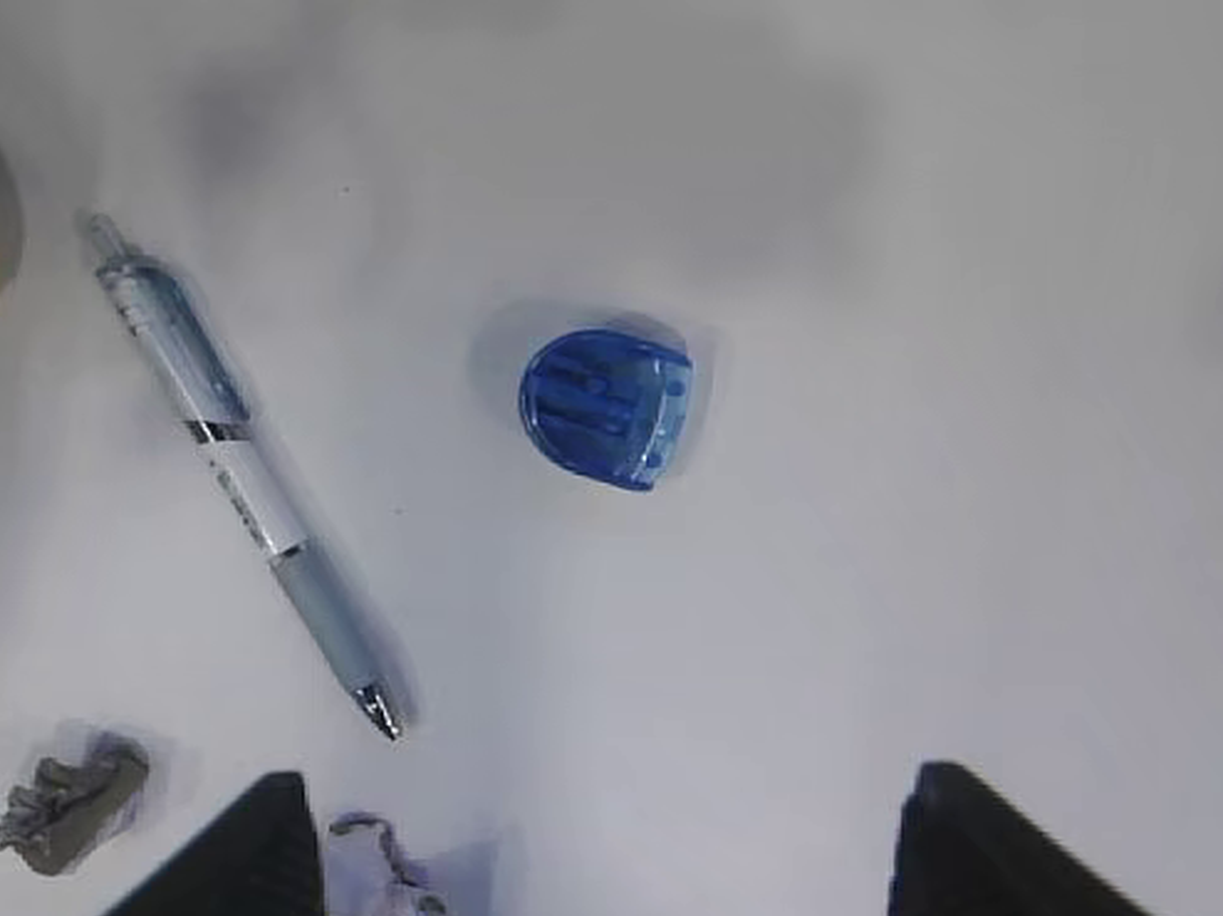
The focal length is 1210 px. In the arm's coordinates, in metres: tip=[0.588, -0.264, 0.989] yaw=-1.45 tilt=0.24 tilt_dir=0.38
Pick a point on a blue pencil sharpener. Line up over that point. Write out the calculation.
Blue pencil sharpener: at (602, 394)
Where the gripper would land: (631, 498)
Gap right in the image ~ -0.007 m
Gap up in the image ~ 0.028 m
Image right, in the arm's axes = (cos(yaw), sin(yaw)) = (cos(-1.45), sin(-1.45)) = (0.121, -0.993)
Image up, in the arm's axes = (-sin(yaw), cos(yaw)) = (0.993, 0.121)
Move = gap right * image right + gap up * image up = -0.007 * (0.121, -0.993) + 0.028 * (0.993, 0.121) = (0.027, 0.010) m
Goal = tip + move = (0.588, -0.264) + (0.027, 0.010) = (0.615, -0.254) m
Distance to move = sqrt(0.027**2 + 0.010**2) = 0.029 m
Lined up to begin with (within 0.02 m)? 0.029 >= 0.02, so no
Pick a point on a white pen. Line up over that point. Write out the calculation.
White pen: at (142, 285)
Where the gripper would land: (631, 498)
Gap right in the image ~ -0.121 m
Gap up in the image ~ 0.053 m
Image right, in the arm's axes = (cos(yaw), sin(yaw)) = (cos(-1.45), sin(-1.45)) = (0.121, -0.993)
Image up, in the arm's axes = (-sin(yaw), cos(yaw)) = (0.993, 0.121)
Move = gap right * image right + gap up * image up = -0.121 * (0.121, -0.993) + 0.053 * (0.993, 0.121) = (0.038, 0.127) m
Goal = tip + move = (0.588, -0.264) + (0.038, 0.127) = (0.626, -0.137) m
Distance to move = sqrt(0.038**2 + 0.127**2) = 0.133 m
Lined up to begin with (within 0.02 m)? 0.133 >= 0.02, so no
